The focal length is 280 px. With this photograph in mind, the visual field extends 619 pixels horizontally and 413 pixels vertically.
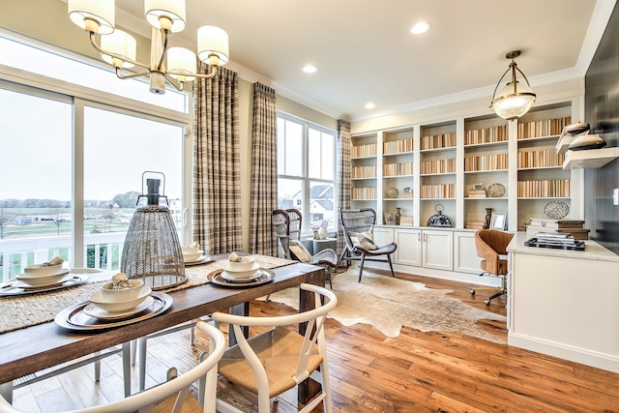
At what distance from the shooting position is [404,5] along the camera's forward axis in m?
2.35

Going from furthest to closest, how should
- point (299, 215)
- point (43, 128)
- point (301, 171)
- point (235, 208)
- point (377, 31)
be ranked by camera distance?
1. point (301, 171)
2. point (299, 215)
3. point (235, 208)
4. point (377, 31)
5. point (43, 128)

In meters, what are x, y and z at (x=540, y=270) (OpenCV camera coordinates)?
(1.85, 0.51, 2.26)

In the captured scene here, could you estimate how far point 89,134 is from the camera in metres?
2.38

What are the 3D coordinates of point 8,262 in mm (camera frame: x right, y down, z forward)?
(-2189, 408, 2053)

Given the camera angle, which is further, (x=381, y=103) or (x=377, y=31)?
(x=381, y=103)

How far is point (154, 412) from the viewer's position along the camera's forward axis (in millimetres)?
972

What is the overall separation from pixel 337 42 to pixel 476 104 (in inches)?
99.3

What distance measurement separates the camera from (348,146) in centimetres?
544

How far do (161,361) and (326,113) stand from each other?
4270 mm

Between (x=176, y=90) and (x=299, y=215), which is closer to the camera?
(x=176, y=90)

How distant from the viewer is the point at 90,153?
239cm

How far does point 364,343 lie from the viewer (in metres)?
2.36

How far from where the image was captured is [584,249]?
225 cm

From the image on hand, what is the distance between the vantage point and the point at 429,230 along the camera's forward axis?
4.54m

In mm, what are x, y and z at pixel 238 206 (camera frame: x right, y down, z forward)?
(-850, 0, 3377)

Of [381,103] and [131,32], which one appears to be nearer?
[131,32]

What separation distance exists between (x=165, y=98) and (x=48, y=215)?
146 centimetres

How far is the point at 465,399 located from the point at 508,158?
138 inches

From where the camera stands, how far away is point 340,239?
203 inches

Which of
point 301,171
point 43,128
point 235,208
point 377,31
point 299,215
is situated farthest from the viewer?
point 301,171

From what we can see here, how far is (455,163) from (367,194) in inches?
63.2

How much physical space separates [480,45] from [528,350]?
9.53 ft
